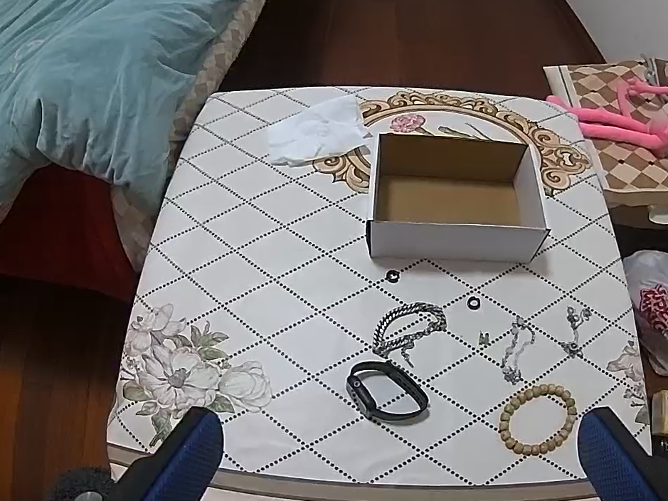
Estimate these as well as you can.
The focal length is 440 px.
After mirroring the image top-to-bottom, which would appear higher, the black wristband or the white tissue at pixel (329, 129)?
the black wristband
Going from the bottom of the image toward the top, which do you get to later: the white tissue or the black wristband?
the white tissue
